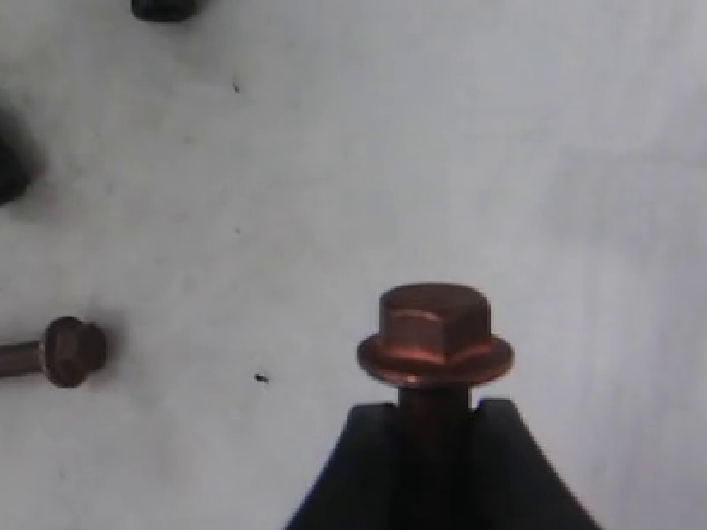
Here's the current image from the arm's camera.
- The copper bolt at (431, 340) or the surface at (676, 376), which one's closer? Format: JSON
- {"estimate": "copper bolt at (431, 340)"}
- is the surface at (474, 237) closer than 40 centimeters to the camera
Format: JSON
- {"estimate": true}
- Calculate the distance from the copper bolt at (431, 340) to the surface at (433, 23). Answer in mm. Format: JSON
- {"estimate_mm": 153}
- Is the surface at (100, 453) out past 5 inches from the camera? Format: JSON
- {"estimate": true}
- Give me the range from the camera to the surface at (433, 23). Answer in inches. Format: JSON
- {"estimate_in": 9.1}
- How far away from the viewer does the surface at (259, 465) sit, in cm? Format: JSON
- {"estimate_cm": 24.7}
